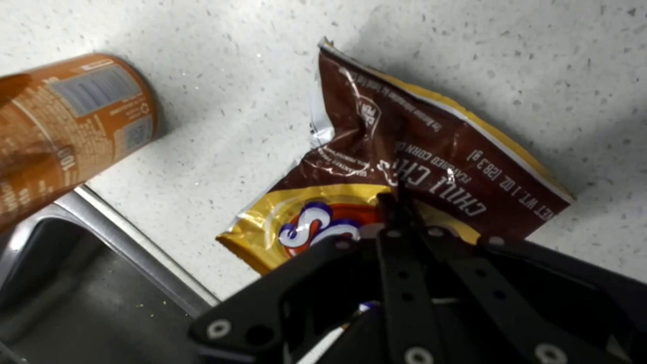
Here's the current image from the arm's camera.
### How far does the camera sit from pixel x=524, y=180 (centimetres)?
14.8

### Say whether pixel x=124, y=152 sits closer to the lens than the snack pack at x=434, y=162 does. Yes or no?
No.

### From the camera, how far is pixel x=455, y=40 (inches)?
5.9

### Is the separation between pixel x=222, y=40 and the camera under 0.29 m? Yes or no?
Yes.

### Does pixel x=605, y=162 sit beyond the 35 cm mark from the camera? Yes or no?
No.

